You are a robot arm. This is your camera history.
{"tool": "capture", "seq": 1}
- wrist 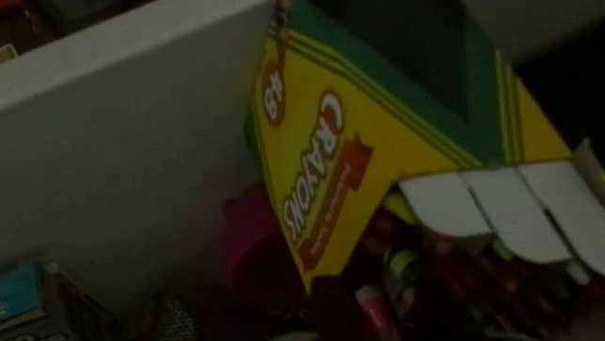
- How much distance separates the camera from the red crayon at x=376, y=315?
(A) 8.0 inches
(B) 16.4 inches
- A
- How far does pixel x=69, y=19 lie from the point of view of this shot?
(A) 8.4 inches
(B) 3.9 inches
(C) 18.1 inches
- C
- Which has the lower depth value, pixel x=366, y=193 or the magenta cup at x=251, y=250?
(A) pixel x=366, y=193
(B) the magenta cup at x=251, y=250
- A
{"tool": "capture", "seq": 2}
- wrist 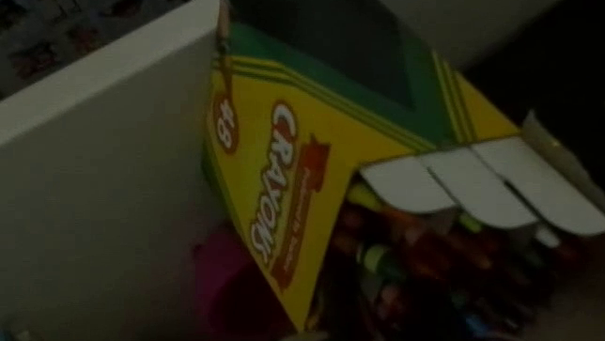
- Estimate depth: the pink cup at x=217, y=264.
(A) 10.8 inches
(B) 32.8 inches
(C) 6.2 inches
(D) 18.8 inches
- A
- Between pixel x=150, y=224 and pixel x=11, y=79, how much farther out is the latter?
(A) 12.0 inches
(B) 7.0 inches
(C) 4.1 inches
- B
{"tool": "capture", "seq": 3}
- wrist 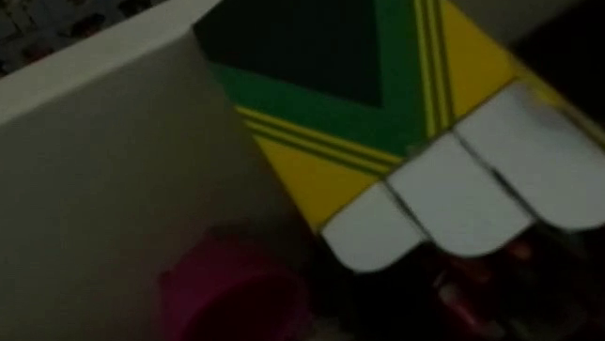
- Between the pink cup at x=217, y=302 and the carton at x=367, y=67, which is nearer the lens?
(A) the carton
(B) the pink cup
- A
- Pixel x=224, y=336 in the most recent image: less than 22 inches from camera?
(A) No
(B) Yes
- B
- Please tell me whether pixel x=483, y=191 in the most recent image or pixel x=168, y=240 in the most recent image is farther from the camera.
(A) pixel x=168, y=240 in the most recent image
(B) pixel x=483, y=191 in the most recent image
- A
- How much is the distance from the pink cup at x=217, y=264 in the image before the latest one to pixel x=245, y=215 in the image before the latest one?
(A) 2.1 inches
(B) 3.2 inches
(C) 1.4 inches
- A
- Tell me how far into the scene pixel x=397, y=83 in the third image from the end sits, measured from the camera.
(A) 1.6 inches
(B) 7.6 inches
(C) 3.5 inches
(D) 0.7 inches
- B
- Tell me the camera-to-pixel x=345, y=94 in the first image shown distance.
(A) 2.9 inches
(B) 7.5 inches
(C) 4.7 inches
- B
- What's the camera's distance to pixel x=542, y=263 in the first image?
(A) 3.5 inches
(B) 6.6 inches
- B
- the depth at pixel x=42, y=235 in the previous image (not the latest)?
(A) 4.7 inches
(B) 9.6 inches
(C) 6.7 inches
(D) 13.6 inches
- B
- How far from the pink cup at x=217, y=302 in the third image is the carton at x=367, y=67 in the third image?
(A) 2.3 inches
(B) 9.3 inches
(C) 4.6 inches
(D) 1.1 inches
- C
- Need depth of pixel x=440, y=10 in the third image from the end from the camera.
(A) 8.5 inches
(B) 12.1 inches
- A
